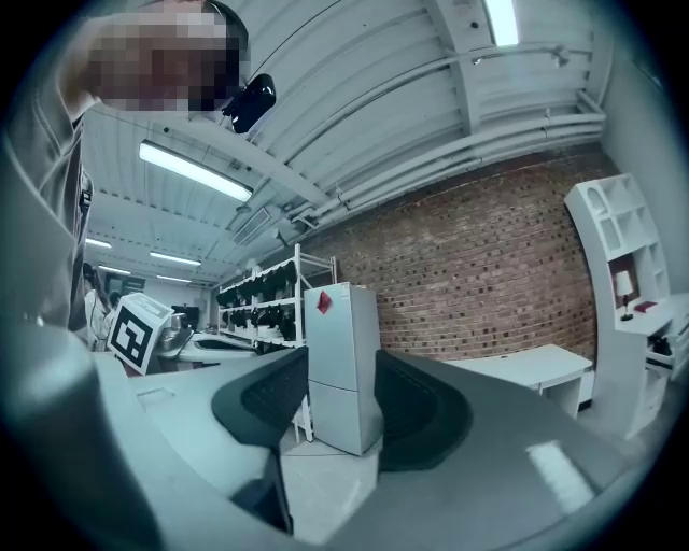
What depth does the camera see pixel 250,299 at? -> Roughly 7.0 feet
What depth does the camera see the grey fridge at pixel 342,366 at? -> Roughly 3.8 feet
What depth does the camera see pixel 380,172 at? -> Roughly 6.1 feet
